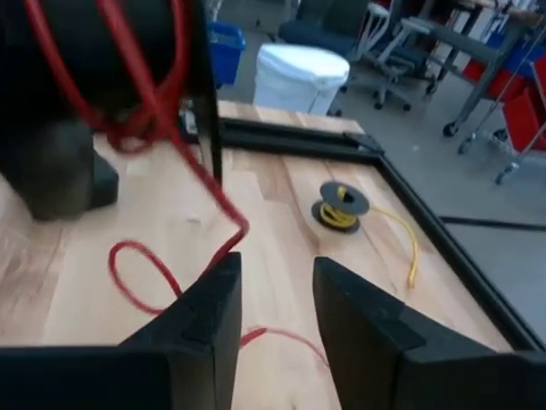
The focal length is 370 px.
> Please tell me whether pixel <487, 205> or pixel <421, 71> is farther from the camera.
pixel <421, 71>
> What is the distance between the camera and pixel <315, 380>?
31 centimetres
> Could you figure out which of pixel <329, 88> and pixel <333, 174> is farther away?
pixel <329, 88>
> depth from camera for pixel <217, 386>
7 centimetres
